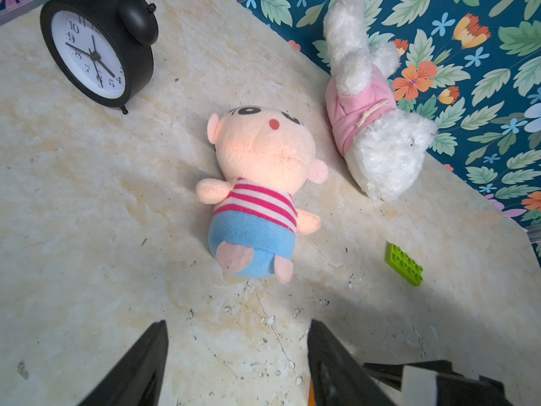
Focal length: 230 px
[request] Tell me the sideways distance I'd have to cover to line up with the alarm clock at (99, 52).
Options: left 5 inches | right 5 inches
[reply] left 5 inches
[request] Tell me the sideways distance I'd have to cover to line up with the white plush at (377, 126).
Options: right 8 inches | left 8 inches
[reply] right 8 inches
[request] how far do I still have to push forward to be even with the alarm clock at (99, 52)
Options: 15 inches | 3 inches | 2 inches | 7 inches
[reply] 7 inches
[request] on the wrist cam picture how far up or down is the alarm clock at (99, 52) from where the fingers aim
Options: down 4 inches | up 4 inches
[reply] up 4 inches
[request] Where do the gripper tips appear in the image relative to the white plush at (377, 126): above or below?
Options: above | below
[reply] below
